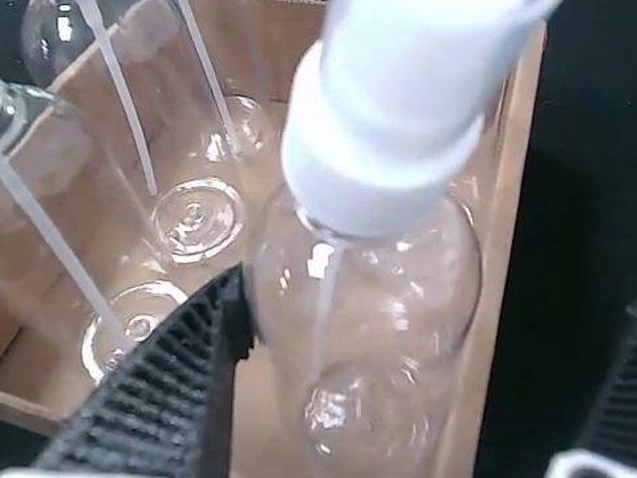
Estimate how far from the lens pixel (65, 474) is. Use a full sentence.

Relative to the camera, pixel (65, 474) sits at a depth of 77 millimetres.

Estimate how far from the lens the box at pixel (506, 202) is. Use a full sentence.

Relative to the camera, the box at pixel (506, 202) sits at a depth of 147 millimetres.

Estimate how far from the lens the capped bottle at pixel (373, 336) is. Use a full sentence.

Relative to the camera, the capped bottle at pixel (373, 336) sits at a depth of 106 millimetres.

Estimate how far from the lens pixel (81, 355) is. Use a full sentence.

Relative to the camera, pixel (81, 355) sits at a depth of 202 millimetres.

